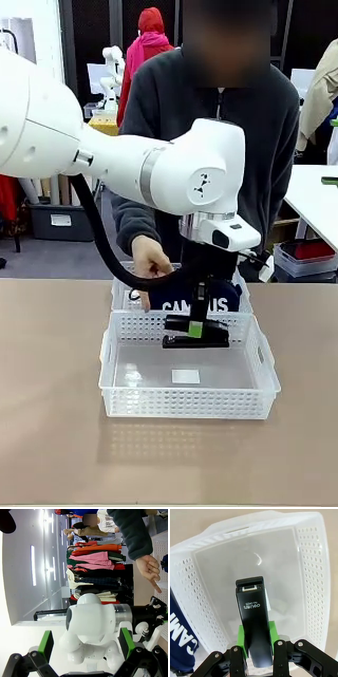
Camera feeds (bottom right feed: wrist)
Of the point at [276, 515] and the point at [245, 529], the one farther from the camera is the point at [245, 529].
Of the point at [280, 583] and the stapler at [253, 617], the one farther from the camera is the point at [280, 583].
Of the point at [300, 608] and the point at [192, 526], the one farther from the camera is the point at [300, 608].
